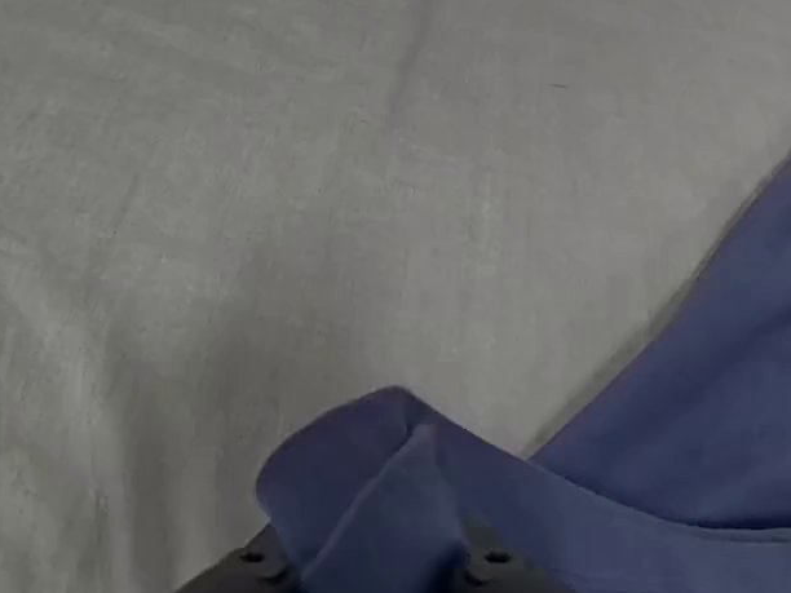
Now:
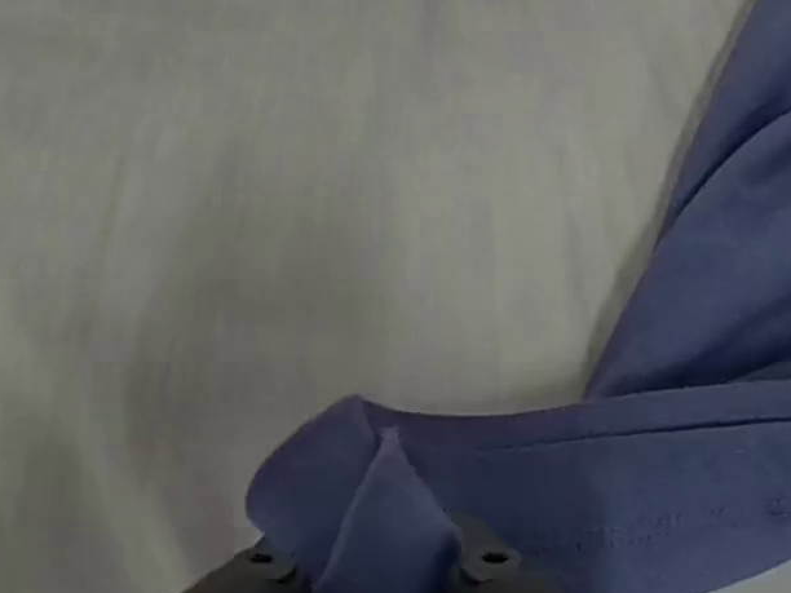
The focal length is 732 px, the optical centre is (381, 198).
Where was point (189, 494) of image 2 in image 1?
[141, 414]
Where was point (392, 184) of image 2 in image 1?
[335, 226]
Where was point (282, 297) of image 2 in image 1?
[236, 293]
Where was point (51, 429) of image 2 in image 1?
[51, 354]
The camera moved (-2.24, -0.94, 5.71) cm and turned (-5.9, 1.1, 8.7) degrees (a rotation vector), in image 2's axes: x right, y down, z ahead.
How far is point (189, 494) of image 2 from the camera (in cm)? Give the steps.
Same point in image 1: (141, 414)
Lens distortion: too large to triangulate
Estimated depth: about 13.2 cm
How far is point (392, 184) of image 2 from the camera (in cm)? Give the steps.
Same point in image 1: (335, 226)
Lens distortion: small
Without the rotation = (335, 226) rotated by (5.9, -1.1, -8.7) degrees = (320, 159)
Shift in x = 320 - 392 = -72 px
Pixels from centre = 320 - 381 = -61 px
Depth = (focal length * move right - pixels from centre * move ahead) / shift = (732 * (-2.24) - (-61) * 5.71) / (-72) = (-1639.68 - (-348.31)) / (-72) = -1291.37 / (-72) = 17.9 cm
